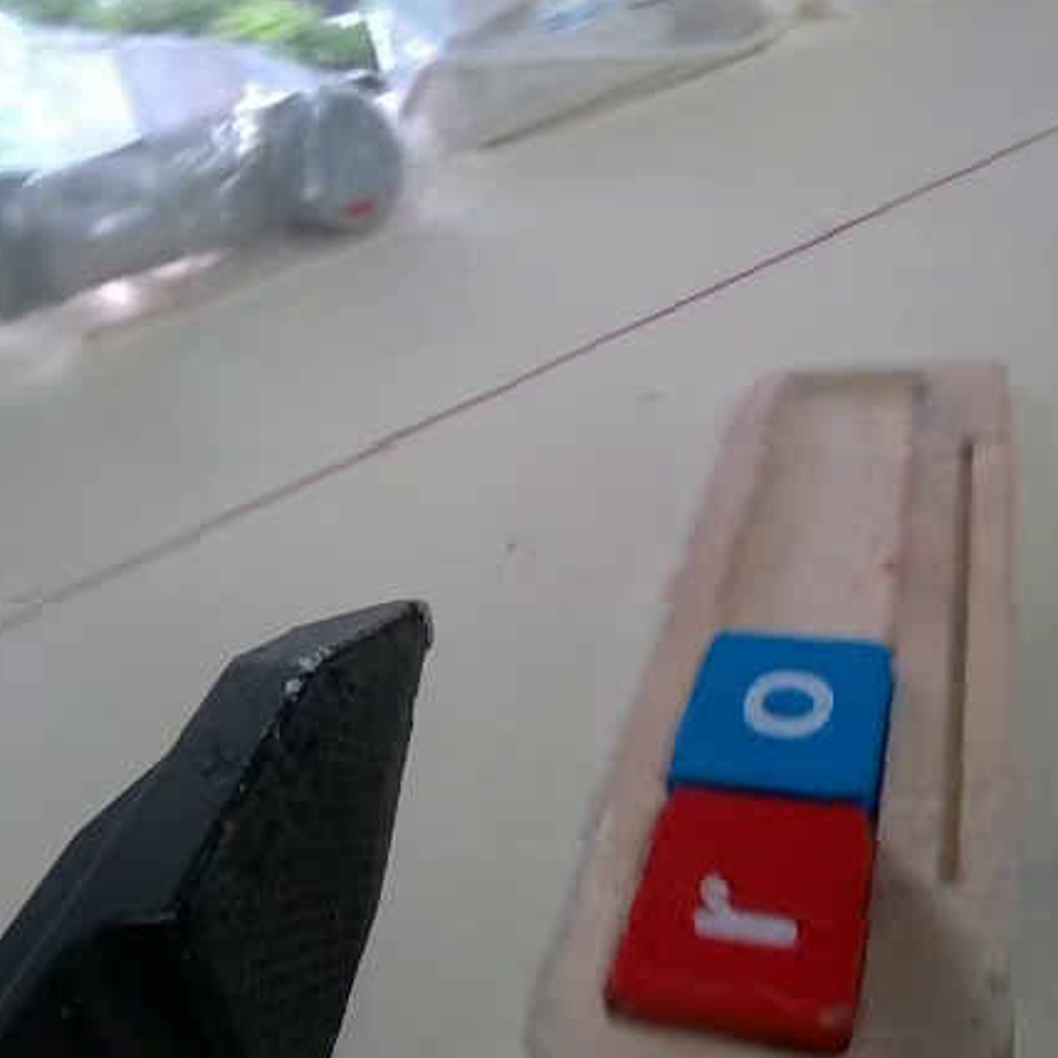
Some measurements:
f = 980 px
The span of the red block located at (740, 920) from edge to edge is 3.2 centimeters.
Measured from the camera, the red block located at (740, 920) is 13.3 centimeters away.
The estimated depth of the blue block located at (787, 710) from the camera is 16.0 centimeters.
